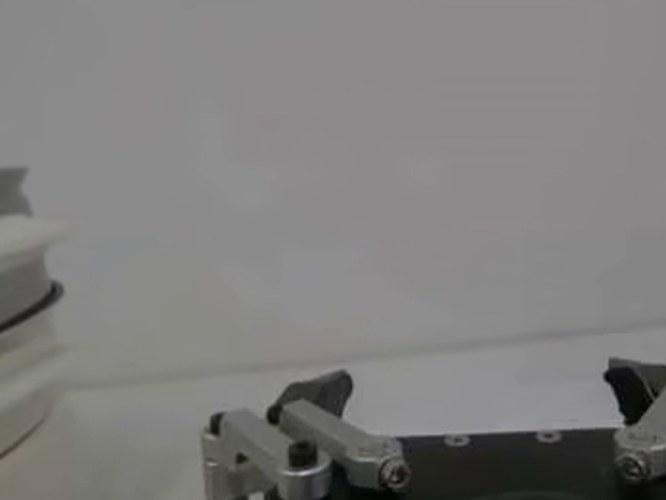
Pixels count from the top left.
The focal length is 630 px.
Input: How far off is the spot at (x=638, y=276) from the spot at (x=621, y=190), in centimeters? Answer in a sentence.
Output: Measured point to point, the spot at (x=621, y=190) and the spot at (x=638, y=276) are 8 centimeters apart.
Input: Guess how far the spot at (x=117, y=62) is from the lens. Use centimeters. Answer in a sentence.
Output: From the viewpoint of this photo, the spot at (x=117, y=62) is 60 centimeters away.
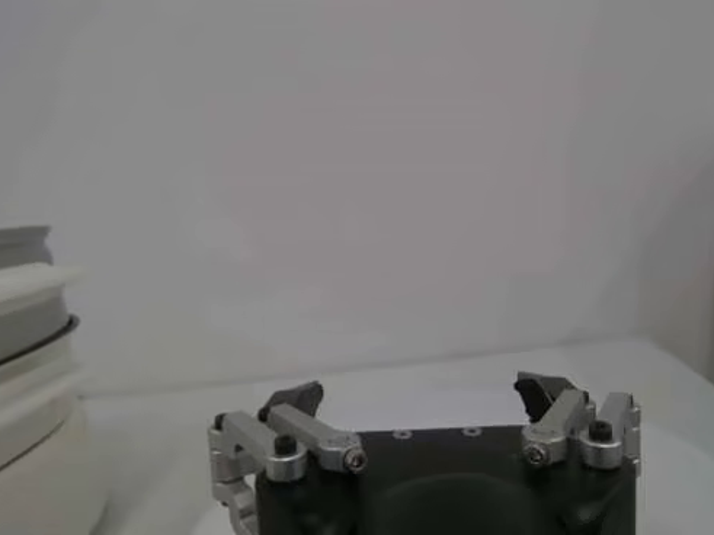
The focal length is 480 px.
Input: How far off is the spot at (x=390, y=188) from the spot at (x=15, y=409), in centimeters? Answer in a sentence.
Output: Measured point to point, the spot at (x=15, y=409) and the spot at (x=390, y=188) are 39 centimeters apart.
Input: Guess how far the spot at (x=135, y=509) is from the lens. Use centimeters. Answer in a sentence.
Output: From the viewpoint of this photo, the spot at (x=135, y=509) is 38 centimeters away.
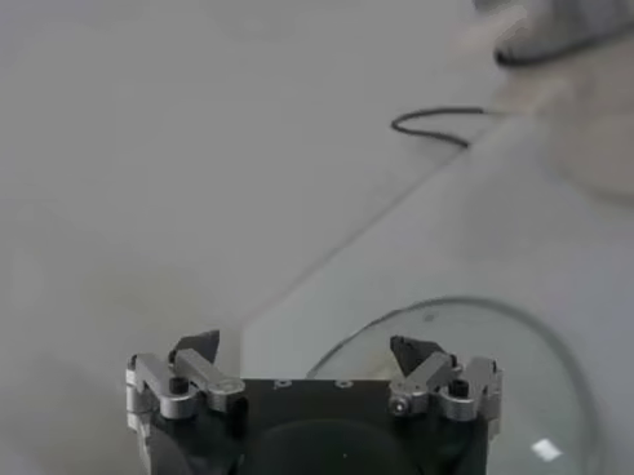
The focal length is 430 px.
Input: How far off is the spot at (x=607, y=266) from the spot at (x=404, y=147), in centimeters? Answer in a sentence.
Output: Measured point to point, the spot at (x=404, y=147) and the spot at (x=607, y=266) are 36 centimeters apart.
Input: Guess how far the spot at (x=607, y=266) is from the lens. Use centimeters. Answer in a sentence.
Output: From the viewpoint of this photo, the spot at (x=607, y=266) is 34 centimeters away.
